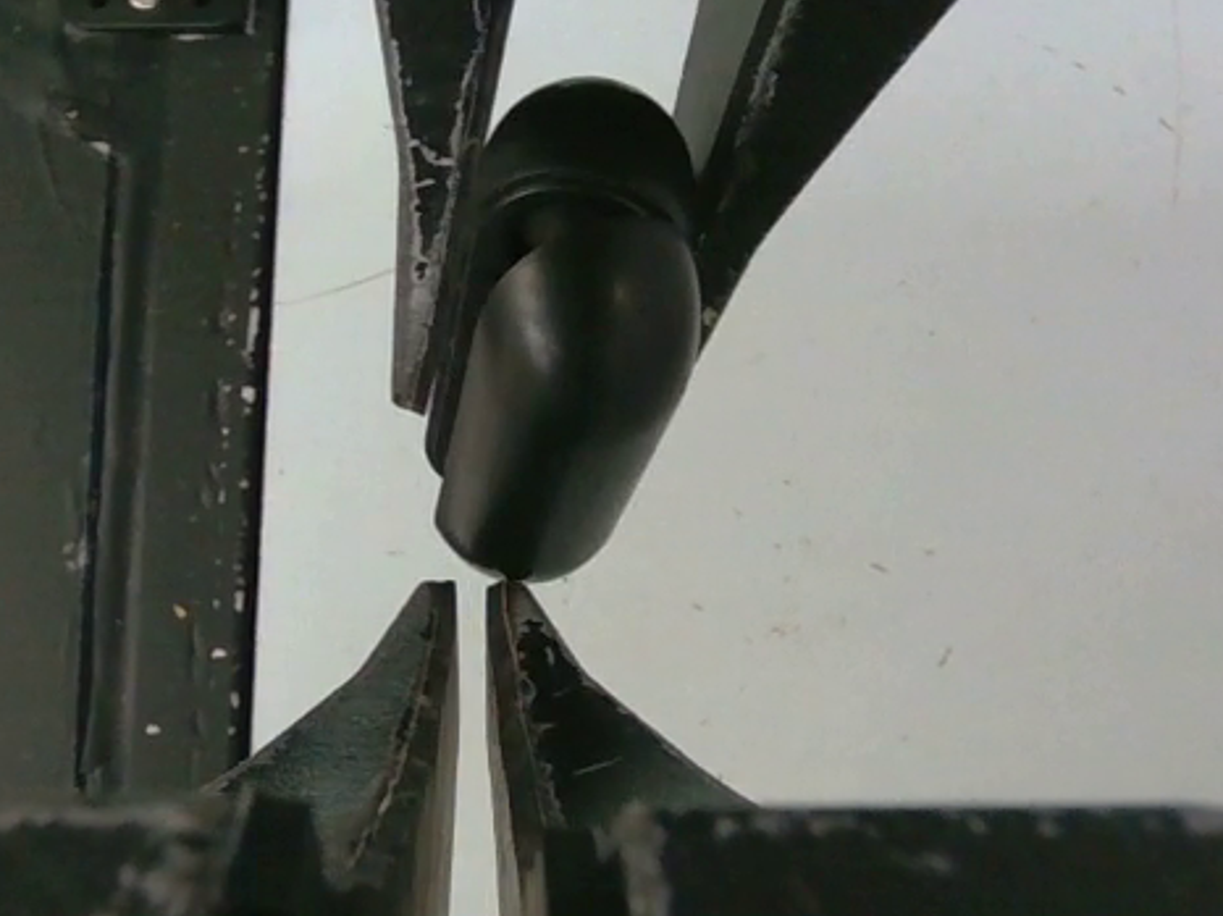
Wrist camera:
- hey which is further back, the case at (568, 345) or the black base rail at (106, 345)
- the black base rail
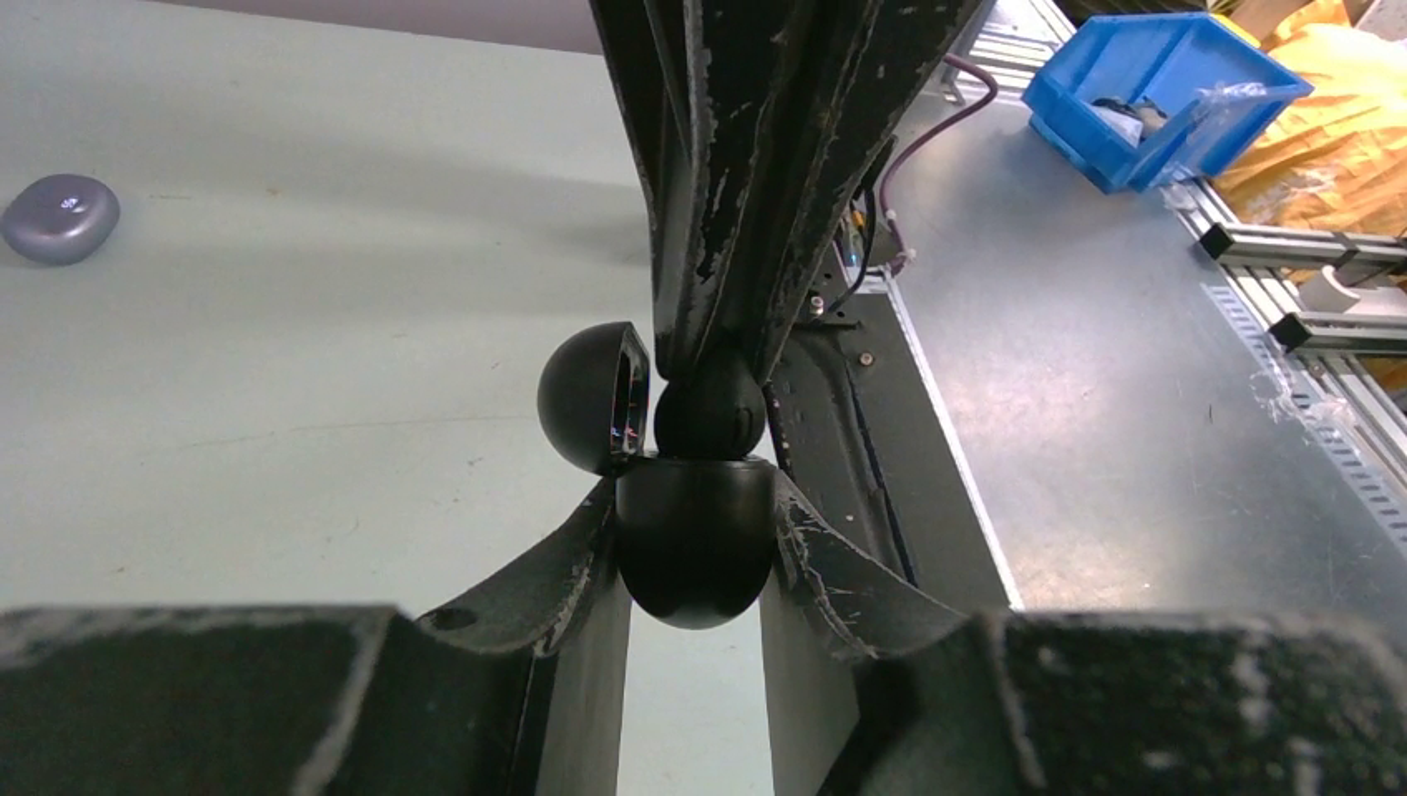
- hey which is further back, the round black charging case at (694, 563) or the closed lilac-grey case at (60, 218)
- the closed lilac-grey case
